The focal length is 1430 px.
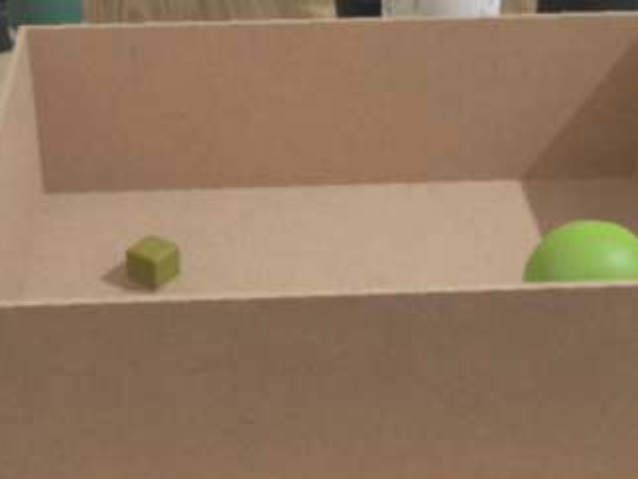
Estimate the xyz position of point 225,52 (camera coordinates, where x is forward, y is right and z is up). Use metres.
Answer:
(0.884, -0.058, 0.116)

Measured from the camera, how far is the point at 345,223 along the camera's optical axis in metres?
0.901

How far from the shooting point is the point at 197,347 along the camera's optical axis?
0.638 meters

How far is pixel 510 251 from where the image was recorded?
875mm

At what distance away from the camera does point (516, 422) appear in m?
0.674

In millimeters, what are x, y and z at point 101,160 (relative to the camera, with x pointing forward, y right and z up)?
(919, -140, 51)

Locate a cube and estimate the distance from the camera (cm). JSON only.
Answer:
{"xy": [152, 263], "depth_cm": 82.5}

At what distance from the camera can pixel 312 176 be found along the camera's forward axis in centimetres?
93.6

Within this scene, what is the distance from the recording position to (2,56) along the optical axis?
1.114 meters

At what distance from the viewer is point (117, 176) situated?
92.6 centimetres

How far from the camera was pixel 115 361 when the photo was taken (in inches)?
25.16

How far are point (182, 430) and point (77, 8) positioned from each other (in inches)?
15.08
